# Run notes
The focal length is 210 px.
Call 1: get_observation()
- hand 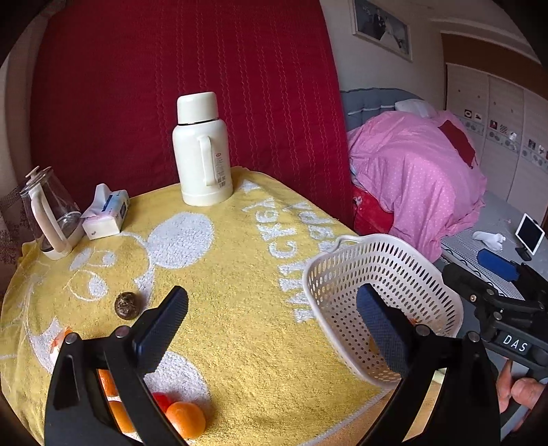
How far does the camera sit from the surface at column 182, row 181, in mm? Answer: 439 millimeters
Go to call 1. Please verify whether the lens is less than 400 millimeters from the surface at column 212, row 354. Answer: yes
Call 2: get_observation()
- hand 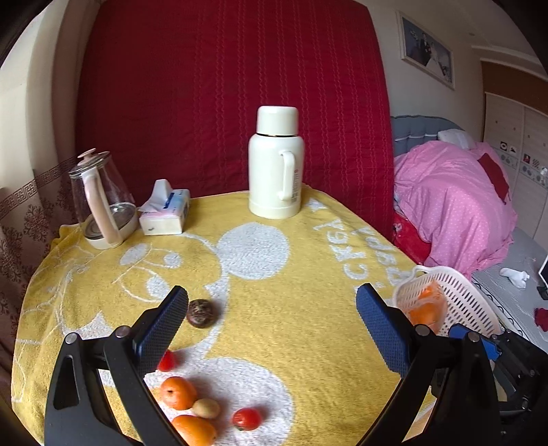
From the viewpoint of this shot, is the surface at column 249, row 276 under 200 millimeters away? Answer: no
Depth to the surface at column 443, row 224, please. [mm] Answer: 838 millimeters
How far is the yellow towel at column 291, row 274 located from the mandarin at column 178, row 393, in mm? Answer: 242 millimeters
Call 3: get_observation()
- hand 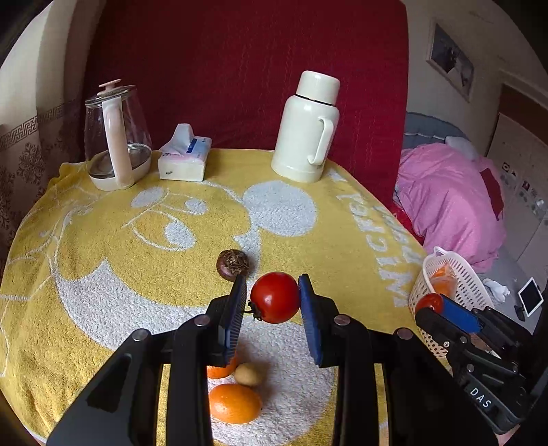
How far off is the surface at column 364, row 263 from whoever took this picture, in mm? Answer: 307 millimeters
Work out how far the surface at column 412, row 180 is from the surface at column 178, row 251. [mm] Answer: 1436 millimeters
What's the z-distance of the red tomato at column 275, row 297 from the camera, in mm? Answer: 109 millimeters
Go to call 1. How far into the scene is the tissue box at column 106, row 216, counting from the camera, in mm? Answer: 344 millimeters
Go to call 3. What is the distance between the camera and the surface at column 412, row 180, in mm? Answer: 1162 millimeters
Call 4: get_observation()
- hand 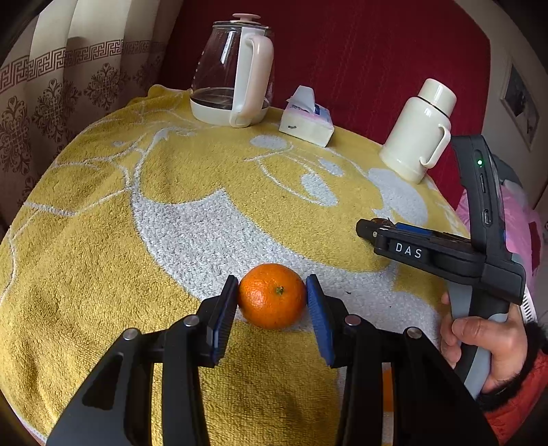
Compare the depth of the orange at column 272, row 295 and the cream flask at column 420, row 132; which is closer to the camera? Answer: the orange
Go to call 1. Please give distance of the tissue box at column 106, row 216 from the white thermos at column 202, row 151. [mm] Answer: 250 millimeters
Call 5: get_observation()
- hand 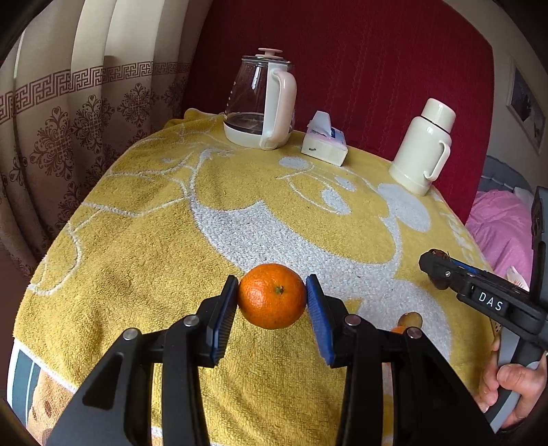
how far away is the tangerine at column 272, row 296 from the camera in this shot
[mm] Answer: 103 millimeters
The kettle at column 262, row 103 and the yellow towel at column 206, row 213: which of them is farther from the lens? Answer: the kettle
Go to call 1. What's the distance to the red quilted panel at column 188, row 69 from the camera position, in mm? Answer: 714 millimeters
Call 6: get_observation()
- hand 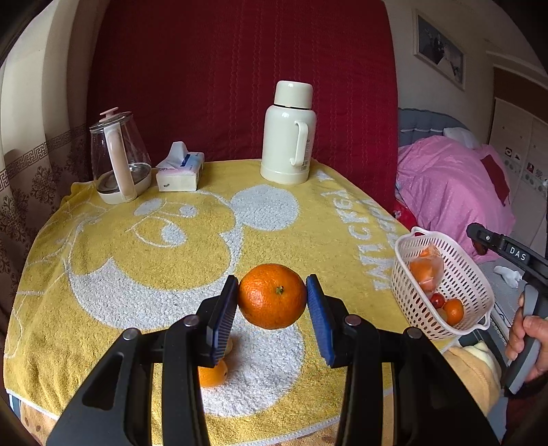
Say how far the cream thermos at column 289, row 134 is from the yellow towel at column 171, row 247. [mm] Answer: 332 millimeters
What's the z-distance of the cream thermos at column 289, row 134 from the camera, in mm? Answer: 431 millimeters
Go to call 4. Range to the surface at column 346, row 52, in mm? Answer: 627 millimeters
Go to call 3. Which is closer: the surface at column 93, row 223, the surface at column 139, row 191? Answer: the surface at column 93, row 223
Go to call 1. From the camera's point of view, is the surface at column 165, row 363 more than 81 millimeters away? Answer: yes
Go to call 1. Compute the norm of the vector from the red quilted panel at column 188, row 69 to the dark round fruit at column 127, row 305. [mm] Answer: 982 millimeters
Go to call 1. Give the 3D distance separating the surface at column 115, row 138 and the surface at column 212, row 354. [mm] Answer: 950 millimeters
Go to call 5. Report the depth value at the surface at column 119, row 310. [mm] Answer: 124 millimeters
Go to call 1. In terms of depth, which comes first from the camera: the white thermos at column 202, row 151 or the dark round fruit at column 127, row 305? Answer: the dark round fruit
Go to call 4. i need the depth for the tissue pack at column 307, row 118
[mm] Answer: 328 millimeters
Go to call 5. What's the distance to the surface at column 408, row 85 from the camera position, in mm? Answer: 697 millimeters
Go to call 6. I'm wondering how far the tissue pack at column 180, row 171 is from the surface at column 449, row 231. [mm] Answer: 1223 millimeters
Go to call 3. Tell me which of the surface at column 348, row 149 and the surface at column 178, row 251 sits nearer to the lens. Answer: the surface at column 178, row 251
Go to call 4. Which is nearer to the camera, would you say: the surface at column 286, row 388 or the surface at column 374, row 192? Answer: the surface at column 286, row 388
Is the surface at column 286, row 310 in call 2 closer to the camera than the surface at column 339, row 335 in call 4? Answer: no
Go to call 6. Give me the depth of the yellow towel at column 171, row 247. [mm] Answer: 301 millimeters
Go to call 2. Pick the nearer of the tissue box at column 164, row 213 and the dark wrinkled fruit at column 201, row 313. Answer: the dark wrinkled fruit
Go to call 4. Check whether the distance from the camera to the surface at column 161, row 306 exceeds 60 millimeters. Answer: yes
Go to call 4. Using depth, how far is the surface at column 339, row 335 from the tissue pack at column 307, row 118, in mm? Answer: 345 millimeters
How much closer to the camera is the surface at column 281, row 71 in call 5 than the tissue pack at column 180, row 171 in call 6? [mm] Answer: 128 millimeters
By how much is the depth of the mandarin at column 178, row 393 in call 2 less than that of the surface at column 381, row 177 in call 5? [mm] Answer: 298 millimeters
